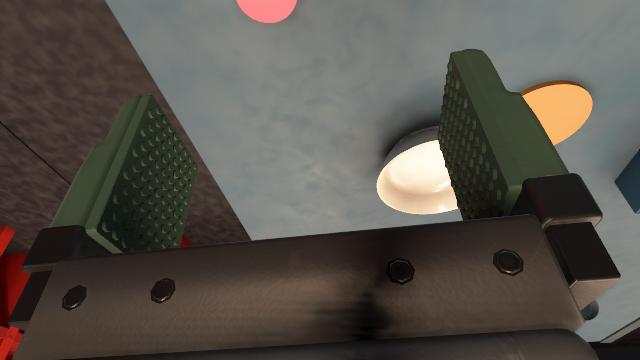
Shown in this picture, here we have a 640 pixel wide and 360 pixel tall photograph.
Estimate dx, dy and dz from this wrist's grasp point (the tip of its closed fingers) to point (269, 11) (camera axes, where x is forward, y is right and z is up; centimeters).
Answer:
(13.5, -3.1, 10.0)

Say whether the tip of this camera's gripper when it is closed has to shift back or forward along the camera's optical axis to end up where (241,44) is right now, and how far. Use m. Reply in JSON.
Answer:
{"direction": "forward", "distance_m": 0.163}

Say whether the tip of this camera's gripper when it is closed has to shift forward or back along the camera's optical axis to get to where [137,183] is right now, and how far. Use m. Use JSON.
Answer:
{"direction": "back", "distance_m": 0.024}

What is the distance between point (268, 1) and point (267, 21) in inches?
0.59

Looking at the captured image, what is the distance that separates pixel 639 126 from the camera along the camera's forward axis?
371mm

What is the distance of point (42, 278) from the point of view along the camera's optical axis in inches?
3.20

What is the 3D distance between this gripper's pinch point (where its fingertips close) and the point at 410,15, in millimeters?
194

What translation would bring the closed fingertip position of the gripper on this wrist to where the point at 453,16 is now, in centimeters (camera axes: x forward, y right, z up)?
(14.8, 10.7, 10.2)

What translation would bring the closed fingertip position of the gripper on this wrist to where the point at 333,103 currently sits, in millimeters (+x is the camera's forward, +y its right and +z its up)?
(212, 18, 50)

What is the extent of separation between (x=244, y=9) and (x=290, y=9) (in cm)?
3.3

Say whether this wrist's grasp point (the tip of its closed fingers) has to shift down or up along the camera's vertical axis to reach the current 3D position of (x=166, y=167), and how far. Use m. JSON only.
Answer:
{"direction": "down", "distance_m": 0.018}

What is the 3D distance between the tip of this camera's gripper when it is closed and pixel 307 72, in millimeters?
198

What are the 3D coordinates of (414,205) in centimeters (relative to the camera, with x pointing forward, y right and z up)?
(42.9, 11.1, -3.0)

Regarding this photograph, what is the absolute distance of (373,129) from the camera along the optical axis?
36.9 cm

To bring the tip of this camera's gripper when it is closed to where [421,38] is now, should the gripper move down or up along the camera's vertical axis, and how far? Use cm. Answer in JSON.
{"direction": "up", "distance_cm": 9.1}

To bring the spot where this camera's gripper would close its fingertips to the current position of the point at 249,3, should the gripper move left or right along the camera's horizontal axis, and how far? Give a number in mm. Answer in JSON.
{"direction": "left", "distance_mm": 45}

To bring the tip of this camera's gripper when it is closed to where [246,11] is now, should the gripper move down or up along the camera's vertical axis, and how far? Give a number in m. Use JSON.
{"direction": "up", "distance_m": 0.100}

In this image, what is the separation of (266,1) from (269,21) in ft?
0.048

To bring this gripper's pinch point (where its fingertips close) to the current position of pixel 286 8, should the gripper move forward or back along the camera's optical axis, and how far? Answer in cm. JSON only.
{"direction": "forward", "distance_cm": 13.3}

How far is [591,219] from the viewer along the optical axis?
0.229 feet
